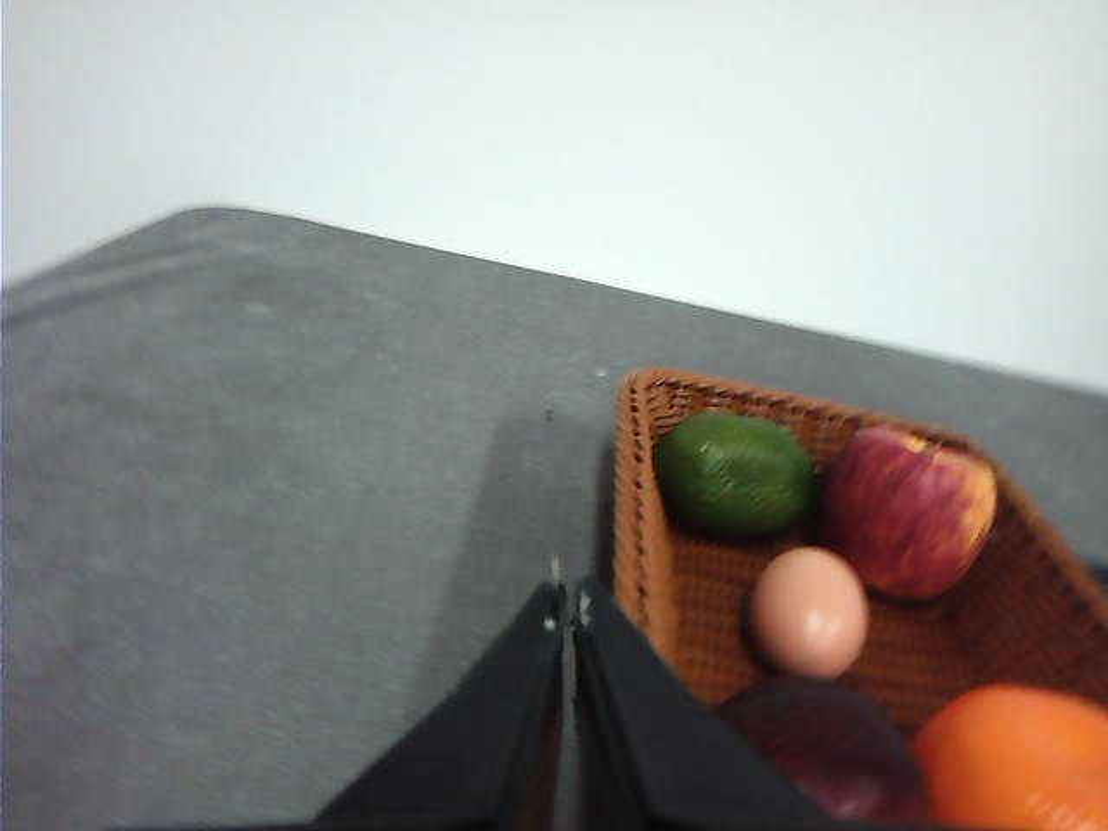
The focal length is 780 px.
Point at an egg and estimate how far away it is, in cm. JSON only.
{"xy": [809, 610], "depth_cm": 29.1}
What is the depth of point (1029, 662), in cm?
31.4
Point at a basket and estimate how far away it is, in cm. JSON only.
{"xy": [693, 598], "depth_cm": 33.9}
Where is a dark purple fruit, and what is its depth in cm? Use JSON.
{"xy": [823, 745], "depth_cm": 20.5}
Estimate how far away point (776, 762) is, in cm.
20.0
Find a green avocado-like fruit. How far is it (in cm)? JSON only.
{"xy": [734, 471], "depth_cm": 35.5}
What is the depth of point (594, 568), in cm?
35.7
